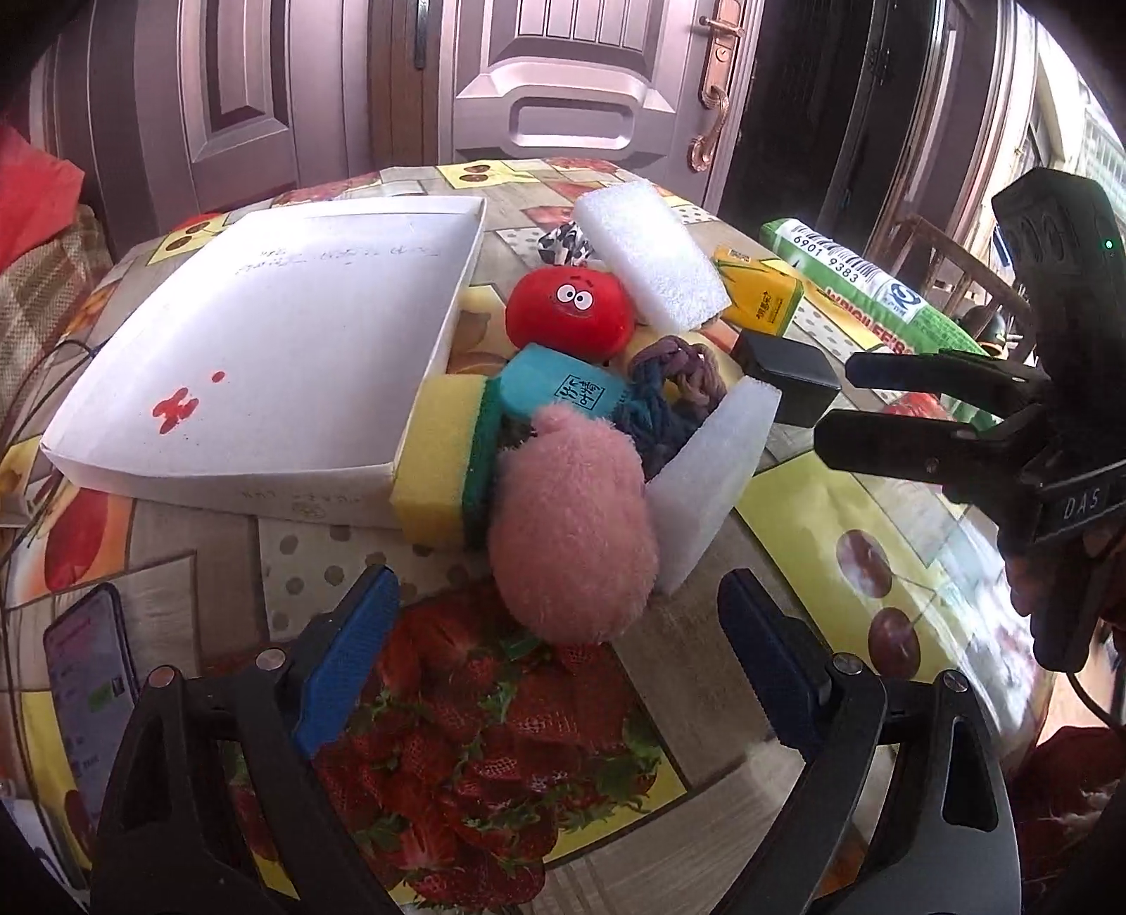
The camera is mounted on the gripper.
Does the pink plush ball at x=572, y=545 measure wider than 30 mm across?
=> Yes
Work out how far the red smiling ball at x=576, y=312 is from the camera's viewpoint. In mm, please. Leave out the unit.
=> 197
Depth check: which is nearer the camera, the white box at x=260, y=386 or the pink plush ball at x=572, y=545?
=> pink plush ball
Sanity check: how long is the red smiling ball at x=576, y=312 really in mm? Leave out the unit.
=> 65
